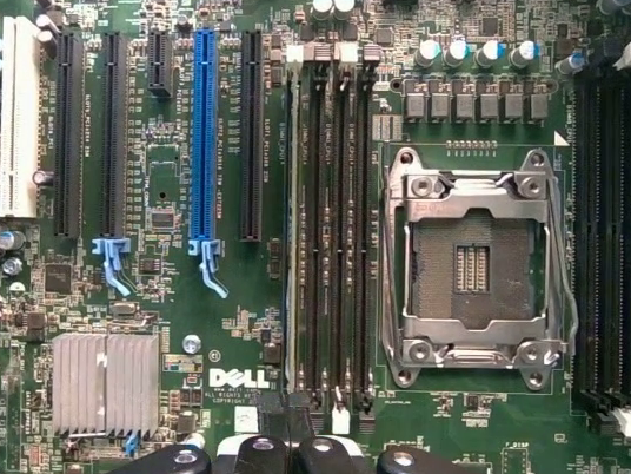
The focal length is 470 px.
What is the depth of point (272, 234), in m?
0.20
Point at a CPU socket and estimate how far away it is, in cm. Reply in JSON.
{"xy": [478, 296], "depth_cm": 19.8}
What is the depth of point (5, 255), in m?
0.21
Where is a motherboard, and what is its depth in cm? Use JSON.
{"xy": [326, 172], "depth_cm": 20.3}
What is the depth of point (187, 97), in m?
0.21
